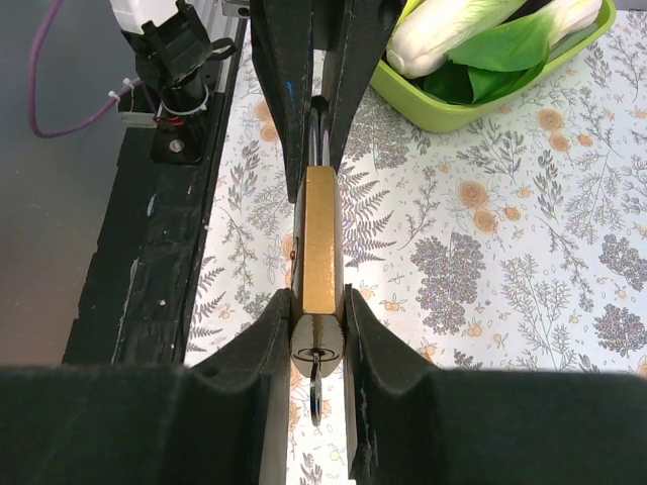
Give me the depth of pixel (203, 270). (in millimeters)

About 469 mm.

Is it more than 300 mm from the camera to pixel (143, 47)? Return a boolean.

True

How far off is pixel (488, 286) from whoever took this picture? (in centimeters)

About 46.9 cm.

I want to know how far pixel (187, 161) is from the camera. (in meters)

About 0.523 m.

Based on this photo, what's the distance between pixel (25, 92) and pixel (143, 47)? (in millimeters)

About 270 mm.

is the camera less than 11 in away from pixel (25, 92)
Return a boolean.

False

